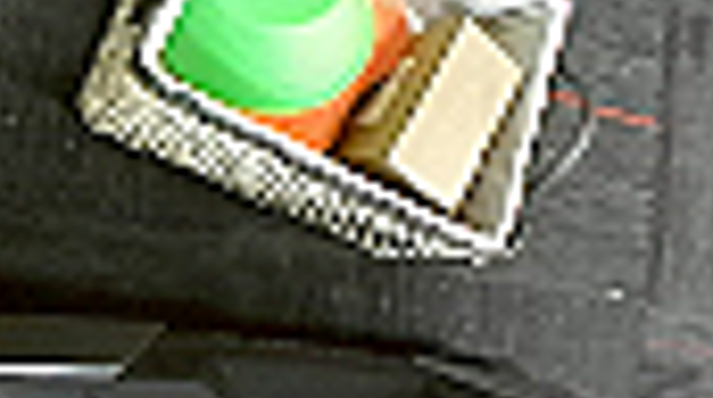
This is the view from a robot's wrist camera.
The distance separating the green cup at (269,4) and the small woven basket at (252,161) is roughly 134 mm.
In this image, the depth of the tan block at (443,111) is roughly 700 mm.
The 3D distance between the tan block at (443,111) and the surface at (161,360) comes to 359 mm.
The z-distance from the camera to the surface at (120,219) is 682 mm.
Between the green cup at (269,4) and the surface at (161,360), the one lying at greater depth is the green cup at (269,4).
